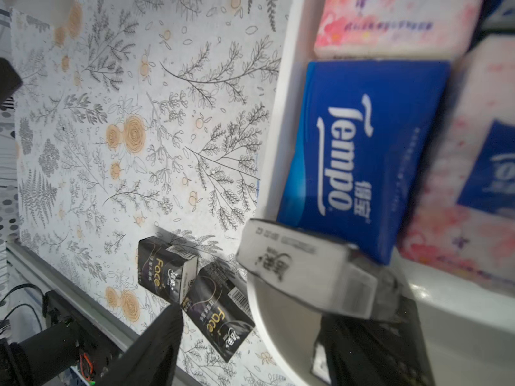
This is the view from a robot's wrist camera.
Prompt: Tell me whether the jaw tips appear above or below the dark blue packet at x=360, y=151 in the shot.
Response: Below

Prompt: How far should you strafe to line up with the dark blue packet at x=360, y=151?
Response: Right by 4.2 cm

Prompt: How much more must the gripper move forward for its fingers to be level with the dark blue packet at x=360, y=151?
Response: Approx. 2.1 cm

